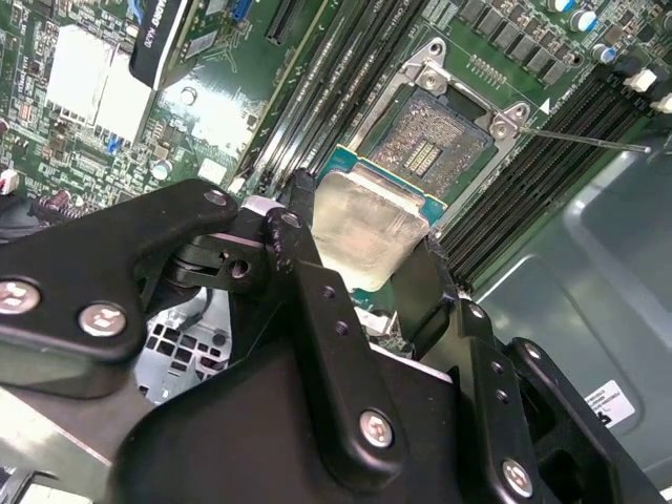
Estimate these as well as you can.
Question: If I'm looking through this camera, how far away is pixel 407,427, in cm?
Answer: 7.4 centimeters.

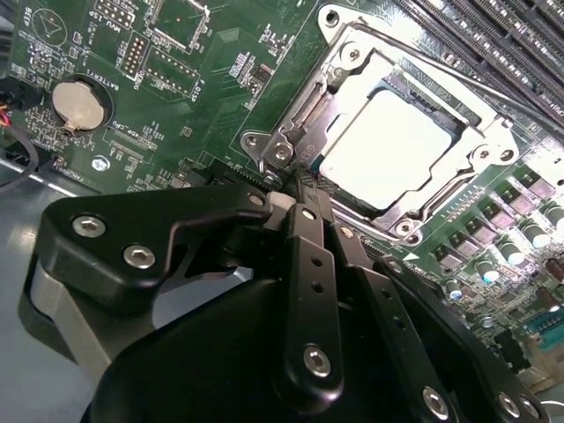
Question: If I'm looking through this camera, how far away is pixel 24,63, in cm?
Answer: 13.5 centimeters.

